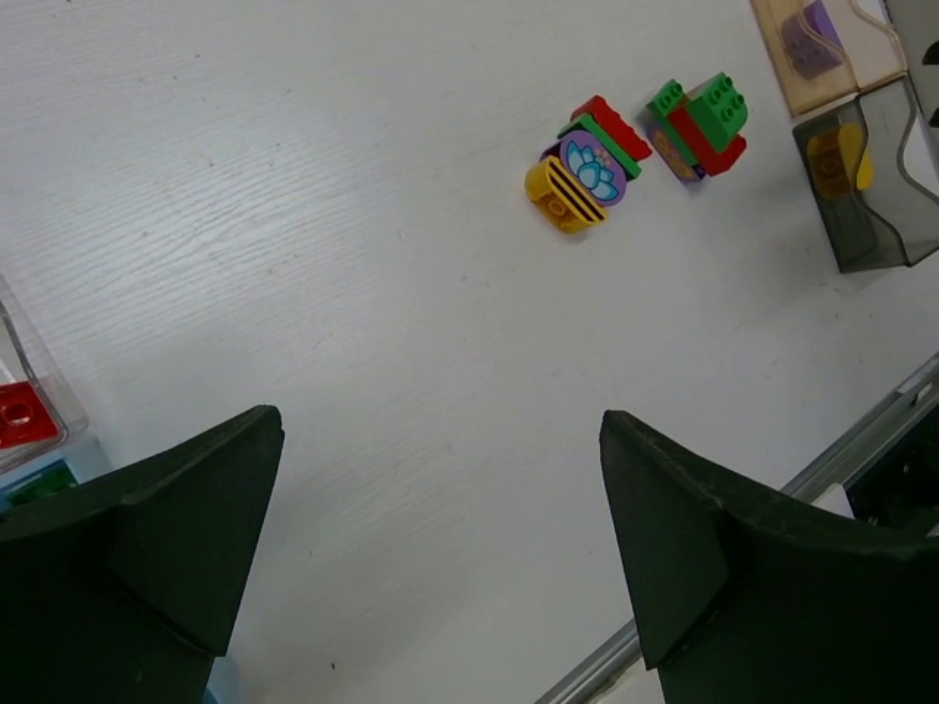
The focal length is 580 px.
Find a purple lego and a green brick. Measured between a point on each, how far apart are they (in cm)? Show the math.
Purple lego: at (813, 59), depth ~ 52.6 cm
Green brick: at (719, 110), depth ~ 42.7 cm
Difference in the image plane ~ 16.0 cm
Depth difference = 52.6 - 42.7 = 9.9 cm
Straight-line distance = sqrt(difference in the image plane**2 + depth difference**2) = sqrt(16.0**2 + 9.9**2) = 18.8 cm
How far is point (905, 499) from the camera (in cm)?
58.4
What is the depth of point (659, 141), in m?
0.479
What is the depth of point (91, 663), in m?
0.076
